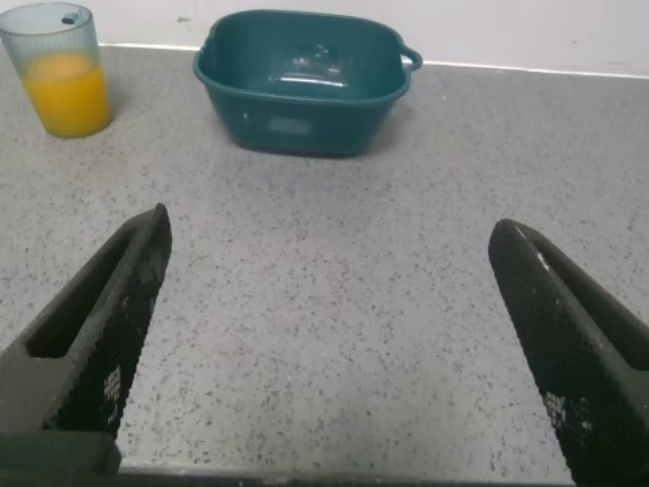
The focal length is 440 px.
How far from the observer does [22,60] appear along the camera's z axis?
0.380 m

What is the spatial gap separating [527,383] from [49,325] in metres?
0.299

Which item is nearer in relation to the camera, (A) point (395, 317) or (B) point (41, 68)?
(A) point (395, 317)

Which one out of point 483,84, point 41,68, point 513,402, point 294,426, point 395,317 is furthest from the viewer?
point 483,84

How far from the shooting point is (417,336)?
1.038ft

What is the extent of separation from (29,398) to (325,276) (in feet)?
0.940

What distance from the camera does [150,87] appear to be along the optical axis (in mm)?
535

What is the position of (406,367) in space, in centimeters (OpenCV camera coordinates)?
(5.4, 8.3, 29.8)

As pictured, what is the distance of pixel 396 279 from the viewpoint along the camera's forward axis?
1.155 feet

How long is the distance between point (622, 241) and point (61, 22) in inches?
22.65

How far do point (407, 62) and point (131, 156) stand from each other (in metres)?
0.299

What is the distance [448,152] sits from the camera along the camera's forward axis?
48.8cm

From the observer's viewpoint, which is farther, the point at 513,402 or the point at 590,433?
the point at 513,402

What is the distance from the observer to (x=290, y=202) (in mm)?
406

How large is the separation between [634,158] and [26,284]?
61.3 cm

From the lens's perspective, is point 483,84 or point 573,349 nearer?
point 573,349

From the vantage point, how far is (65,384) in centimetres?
6.7

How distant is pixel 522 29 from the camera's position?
0.619 metres

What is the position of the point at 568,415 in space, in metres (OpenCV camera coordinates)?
(0.048, 0.034, 0.089)

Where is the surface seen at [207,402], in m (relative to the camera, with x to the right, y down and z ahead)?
(-0.072, 0.098, 0.265)

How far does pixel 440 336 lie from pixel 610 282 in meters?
0.163

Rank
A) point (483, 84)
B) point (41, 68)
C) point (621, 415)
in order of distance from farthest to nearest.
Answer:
point (483, 84), point (41, 68), point (621, 415)

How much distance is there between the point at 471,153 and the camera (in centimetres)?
48.9
